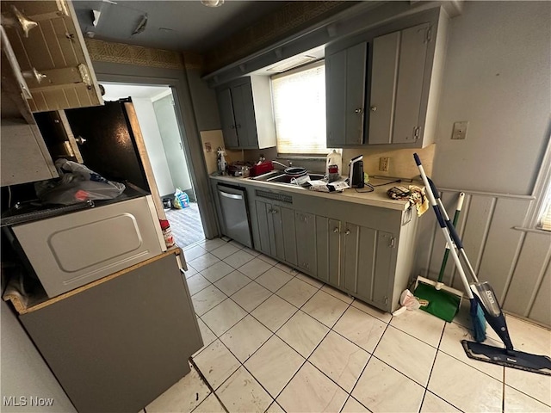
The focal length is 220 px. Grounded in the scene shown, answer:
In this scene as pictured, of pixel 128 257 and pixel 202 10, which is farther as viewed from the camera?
pixel 202 10

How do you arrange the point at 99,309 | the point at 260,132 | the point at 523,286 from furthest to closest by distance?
the point at 260,132, the point at 523,286, the point at 99,309

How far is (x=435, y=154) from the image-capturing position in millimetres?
1683

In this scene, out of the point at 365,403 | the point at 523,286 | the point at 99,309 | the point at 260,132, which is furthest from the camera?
the point at 260,132

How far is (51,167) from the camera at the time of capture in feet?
2.57

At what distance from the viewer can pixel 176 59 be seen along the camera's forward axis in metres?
2.53

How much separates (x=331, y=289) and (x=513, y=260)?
52.6 inches

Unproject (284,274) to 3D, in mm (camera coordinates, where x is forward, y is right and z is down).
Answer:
(2350, 98, 731)

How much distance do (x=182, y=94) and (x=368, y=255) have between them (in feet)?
8.93

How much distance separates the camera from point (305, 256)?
216cm

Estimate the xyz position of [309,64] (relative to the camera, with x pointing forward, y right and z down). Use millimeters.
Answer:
(2182, 341, -1422)

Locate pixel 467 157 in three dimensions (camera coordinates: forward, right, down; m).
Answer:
(1.56, 1.38, -0.35)

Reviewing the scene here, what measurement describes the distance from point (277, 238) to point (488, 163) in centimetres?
182

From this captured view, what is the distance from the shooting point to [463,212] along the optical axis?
5.46 ft

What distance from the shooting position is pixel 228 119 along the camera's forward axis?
2838mm

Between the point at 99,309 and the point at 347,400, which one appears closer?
the point at 99,309

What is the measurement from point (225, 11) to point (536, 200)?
105 inches

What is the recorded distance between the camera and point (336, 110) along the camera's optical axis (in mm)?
1780

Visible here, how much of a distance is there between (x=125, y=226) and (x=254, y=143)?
1.90 meters

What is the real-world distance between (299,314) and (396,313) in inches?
30.6

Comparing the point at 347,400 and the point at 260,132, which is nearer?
the point at 347,400

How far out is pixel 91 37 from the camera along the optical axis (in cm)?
198

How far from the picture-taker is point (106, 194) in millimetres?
1001
